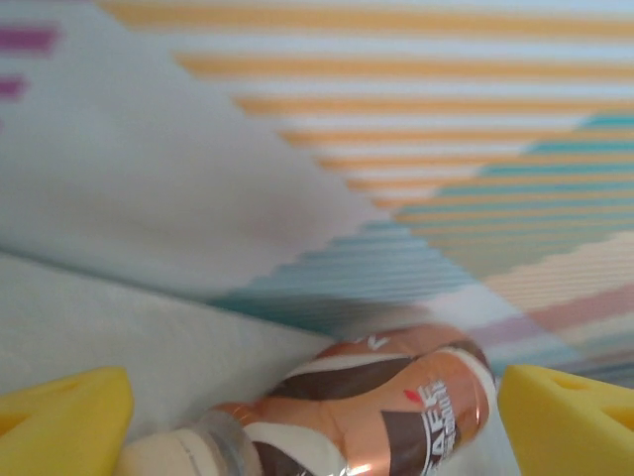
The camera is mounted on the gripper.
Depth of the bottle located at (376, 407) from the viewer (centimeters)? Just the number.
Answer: 12.7
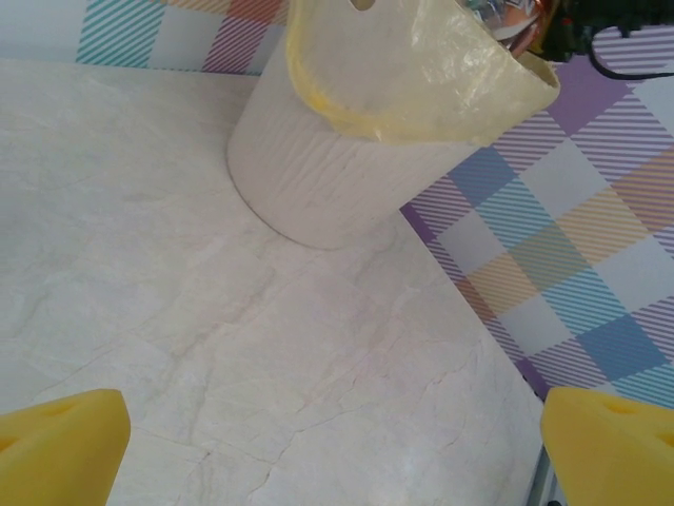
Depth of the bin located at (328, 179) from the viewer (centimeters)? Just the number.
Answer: 42.4
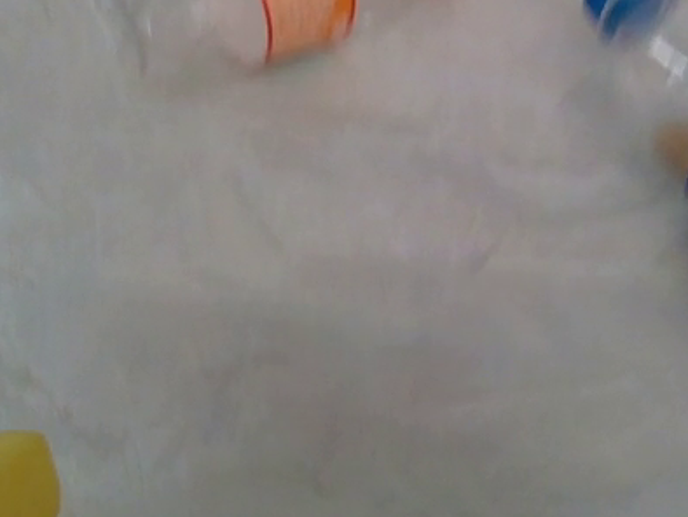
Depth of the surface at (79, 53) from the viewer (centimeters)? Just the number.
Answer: 29.9
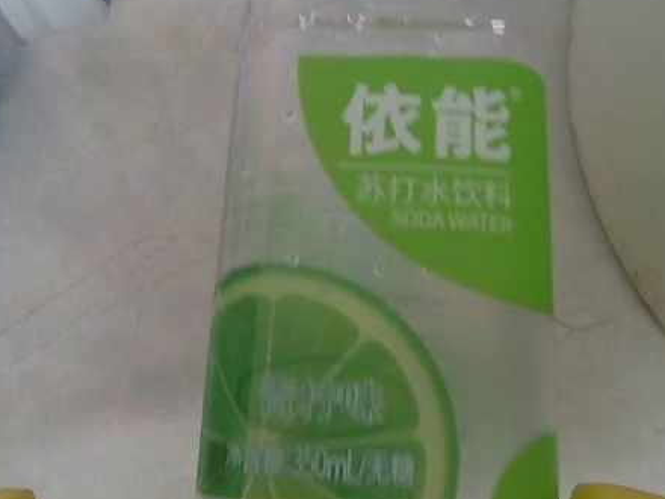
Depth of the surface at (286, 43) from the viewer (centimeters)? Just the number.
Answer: 10.5
